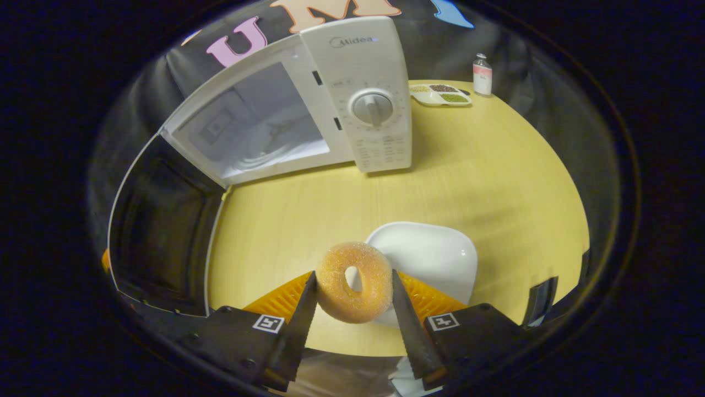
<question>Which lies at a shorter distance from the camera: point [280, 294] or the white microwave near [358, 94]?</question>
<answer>point [280, 294]</answer>
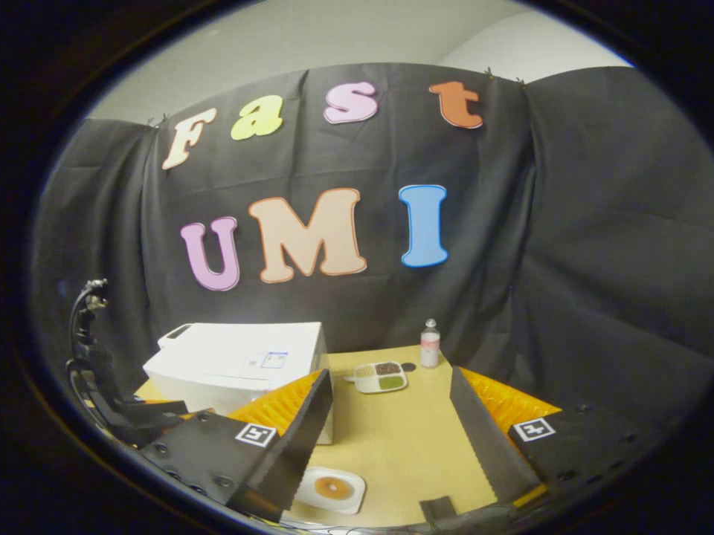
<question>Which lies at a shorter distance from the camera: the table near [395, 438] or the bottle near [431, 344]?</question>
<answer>table</answer>
